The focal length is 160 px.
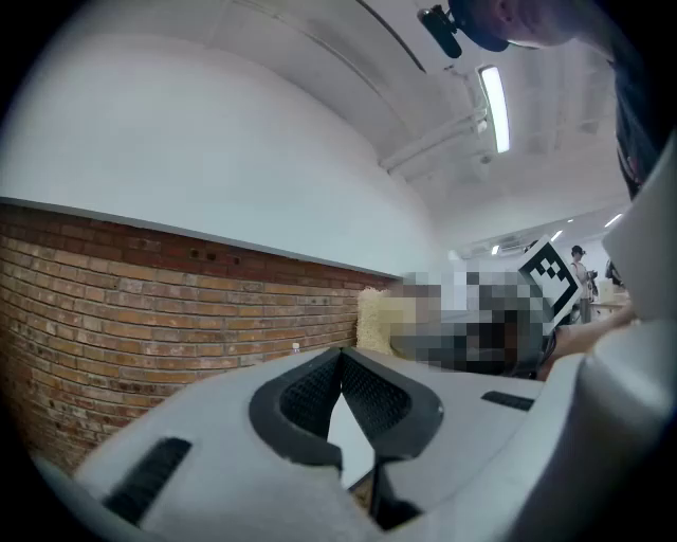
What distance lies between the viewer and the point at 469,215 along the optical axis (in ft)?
7.90

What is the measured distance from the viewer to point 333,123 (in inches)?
50.83

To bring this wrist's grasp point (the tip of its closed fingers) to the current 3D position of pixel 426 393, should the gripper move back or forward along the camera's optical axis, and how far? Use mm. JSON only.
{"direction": "back", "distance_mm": 56}

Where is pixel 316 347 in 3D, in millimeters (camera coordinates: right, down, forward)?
(-127, 462, 900)

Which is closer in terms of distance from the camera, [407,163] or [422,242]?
[407,163]

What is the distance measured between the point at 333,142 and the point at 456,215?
2710mm

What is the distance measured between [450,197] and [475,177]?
2.064 feet

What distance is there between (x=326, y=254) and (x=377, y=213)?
810 mm

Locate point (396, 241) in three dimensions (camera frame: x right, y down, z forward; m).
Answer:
(0.599, -0.299, 1.580)

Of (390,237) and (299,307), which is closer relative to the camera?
(299,307)

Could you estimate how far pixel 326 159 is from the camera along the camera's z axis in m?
1.08

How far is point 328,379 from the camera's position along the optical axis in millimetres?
88

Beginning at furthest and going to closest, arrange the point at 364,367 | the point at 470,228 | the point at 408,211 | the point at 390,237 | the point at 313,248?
the point at 470,228
the point at 408,211
the point at 390,237
the point at 313,248
the point at 364,367

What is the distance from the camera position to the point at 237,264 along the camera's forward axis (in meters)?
0.69

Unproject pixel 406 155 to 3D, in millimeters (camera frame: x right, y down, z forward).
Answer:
(788, -1331, 1517)

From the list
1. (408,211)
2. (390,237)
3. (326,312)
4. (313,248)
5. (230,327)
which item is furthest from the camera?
(408,211)

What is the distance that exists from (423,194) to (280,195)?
9.826 feet

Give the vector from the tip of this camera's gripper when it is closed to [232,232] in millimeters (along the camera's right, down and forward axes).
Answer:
(-436, -209, 460)

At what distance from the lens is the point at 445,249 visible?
2794 millimetres

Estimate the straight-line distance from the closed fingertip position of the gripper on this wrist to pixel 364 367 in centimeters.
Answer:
2.9

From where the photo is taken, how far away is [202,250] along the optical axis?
0.59 m

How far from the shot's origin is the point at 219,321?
590 mm

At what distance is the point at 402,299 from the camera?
0.563 ft

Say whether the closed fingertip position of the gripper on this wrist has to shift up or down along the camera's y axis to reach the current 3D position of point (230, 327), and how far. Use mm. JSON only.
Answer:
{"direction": "down", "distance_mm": 201}

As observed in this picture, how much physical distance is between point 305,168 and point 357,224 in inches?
20.89

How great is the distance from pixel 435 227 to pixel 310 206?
300.5cm

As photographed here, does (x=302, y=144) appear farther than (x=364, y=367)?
Yes
